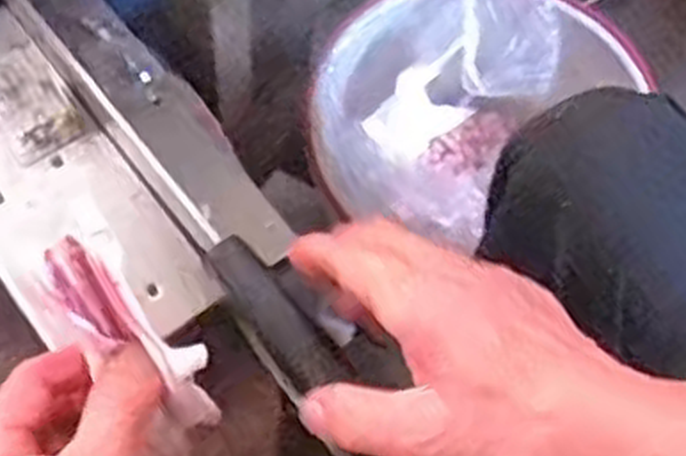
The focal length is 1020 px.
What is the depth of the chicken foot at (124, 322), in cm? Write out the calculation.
Endpoints: (44, 260), (221, 413)
True size ≈ 8.8 cm
Size in pixels = √((221 - 44)² + (413 - 260)²) = 234 px
Distance from the camera = focal length × true size / size in pixels = 1020 × 8.8 / 234 = 38.4 cm
